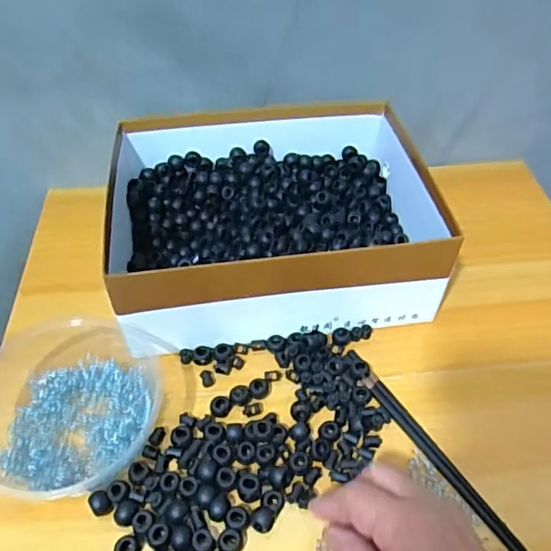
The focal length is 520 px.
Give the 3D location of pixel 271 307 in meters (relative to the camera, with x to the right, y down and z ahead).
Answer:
(-0.003, 0.029, 0.479)

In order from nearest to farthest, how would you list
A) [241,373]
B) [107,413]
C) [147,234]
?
[107,413]
[241,373]
[147,234]

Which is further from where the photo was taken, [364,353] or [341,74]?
[341,74]

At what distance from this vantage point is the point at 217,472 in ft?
1.278

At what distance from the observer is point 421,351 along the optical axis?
485 mm

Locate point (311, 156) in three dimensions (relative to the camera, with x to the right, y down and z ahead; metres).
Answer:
(0.040, -0.134, 0.591)

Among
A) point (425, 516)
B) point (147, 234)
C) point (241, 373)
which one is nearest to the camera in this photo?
point (425, 516)

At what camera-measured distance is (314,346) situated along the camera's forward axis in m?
0.460

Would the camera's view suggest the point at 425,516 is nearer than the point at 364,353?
Yes

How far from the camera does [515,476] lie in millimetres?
405

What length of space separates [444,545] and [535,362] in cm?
25.8

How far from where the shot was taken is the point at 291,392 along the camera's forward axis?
0.448 metres

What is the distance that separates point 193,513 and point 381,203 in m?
0.356

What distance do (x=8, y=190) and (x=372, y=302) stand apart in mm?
475

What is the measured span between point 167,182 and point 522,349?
1.274 feet

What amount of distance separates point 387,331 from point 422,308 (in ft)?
0.130

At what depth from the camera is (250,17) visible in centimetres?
51.7

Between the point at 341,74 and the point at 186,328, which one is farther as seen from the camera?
the point at 341,74

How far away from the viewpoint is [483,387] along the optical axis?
45.6 centimetres

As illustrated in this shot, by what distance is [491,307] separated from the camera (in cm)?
51.6

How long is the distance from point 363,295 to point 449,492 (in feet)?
0.580

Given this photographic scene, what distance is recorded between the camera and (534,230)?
1.923 feet

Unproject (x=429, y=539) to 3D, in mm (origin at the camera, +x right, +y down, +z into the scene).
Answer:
(79, 136, 268)
